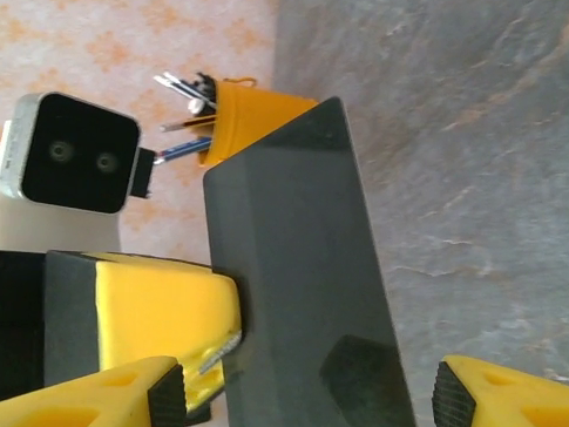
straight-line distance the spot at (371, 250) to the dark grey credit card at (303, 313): 2.4 centimeters
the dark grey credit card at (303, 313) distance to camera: 11.1 centimeters
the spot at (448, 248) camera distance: 30.3 centimeters
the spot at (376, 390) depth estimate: 9.7 centimeters
